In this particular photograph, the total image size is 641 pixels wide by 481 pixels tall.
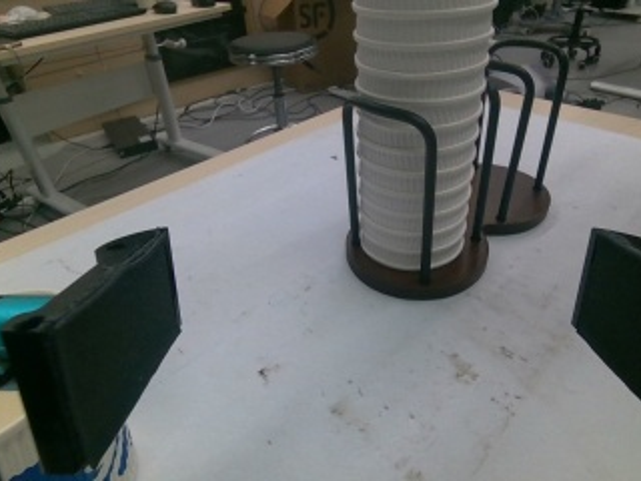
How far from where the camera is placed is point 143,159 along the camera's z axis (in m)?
2.03

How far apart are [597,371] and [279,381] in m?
0.18

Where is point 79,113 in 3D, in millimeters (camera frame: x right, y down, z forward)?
(-934, -494, 1712)

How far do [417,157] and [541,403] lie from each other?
15.2 centimetres

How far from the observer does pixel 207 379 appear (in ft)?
0.85

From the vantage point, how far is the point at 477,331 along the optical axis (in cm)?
27.0

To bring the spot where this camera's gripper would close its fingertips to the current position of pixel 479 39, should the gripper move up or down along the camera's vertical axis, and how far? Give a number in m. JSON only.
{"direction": "up", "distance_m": 0.111}

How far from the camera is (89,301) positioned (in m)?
0.06

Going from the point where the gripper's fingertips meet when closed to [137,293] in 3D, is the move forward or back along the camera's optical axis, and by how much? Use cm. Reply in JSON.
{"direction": "back", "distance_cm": 3.9}

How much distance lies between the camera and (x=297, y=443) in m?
0.22

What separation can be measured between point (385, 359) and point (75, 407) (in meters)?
0.22

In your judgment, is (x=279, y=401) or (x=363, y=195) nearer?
(x=279, y=401)

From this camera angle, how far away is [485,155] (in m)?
0.29

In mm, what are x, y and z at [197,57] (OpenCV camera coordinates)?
(-721, -1079, 2577)

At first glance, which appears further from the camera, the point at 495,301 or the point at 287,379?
the point at 495,301

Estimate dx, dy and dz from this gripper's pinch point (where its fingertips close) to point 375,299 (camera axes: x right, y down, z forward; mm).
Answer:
(25, 34, 188)

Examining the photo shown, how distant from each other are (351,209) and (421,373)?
12.4 centimetres

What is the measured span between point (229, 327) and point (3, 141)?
8.510 feet

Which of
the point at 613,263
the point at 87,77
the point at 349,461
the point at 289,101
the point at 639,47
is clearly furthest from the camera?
the point at 639,47

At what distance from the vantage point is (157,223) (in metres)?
0.40

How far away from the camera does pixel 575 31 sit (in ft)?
9.23

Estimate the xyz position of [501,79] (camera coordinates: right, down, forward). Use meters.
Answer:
(0.797, -0.708, 1.870)

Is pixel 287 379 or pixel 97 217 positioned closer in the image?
pixel 287 379

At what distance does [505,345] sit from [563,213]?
6.69 inches

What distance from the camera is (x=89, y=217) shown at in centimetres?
42.7

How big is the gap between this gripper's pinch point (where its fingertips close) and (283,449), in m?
0.15

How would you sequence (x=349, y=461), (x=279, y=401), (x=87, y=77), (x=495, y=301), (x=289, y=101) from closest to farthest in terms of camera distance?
1. (x=349, y=461)
2. (x=279, y=401)
3. (x=495, y=301)
4. (x=87, y=77)
5. (x=289, y=101)
